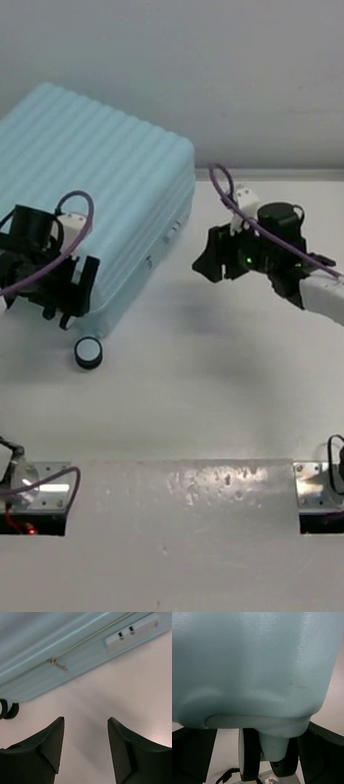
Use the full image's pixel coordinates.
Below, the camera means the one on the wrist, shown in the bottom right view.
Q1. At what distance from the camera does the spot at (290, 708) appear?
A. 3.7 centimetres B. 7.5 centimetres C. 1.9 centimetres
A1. B.

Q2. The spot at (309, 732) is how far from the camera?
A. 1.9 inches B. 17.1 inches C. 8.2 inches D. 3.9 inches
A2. D.

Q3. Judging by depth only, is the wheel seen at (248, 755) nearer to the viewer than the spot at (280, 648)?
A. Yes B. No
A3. B.

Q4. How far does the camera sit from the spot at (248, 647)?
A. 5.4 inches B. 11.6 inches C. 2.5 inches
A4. C.

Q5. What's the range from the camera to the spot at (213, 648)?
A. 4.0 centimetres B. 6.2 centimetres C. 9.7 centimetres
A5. B.

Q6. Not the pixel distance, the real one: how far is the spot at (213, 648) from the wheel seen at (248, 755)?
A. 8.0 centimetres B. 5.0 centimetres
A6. A.

